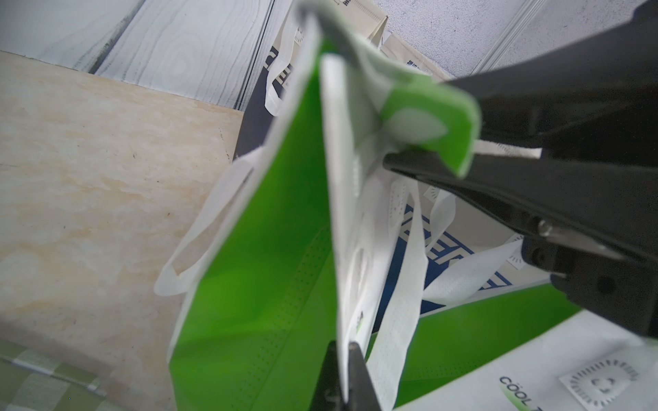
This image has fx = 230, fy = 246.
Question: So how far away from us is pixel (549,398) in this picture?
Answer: 0.108 m

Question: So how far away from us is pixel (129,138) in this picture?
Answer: 0.313 m

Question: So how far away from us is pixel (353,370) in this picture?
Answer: 0.074 m

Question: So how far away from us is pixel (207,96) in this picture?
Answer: 0.452 m

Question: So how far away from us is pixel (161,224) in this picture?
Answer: 0.265 m

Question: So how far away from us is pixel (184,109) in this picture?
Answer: 0.400 m

